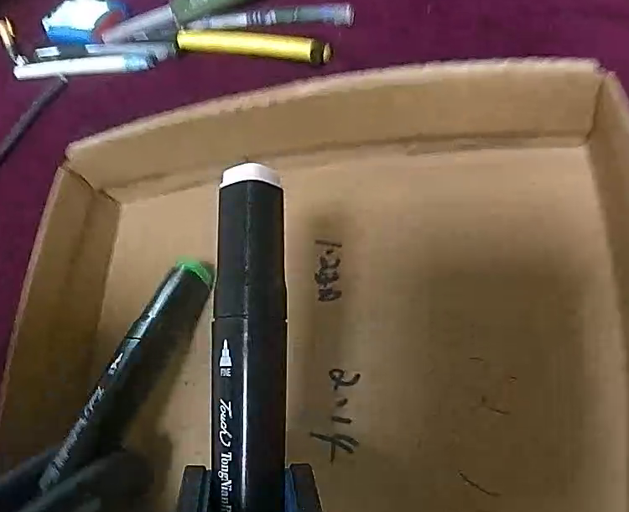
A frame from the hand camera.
camera to the spot at pixel (280, 60) distance pls
Report lengths in m. Number only. Answer: 0.237
camera to the spot at pixel (219, 373) distance pls
Report lengths in m. Number only. Answer: 0.109
camera to the white-capped marker at (248, 331) distance pls
Report lengths in m. Number only. Answer: 0.110
camera to the spot at pixel (405, 146) distance pls
Report lengths in m. Number only. Answer: 0.183
camera to the spot at pixel (370, 181) distance pls
Report lengths in m. Number only. Answer: 0.186
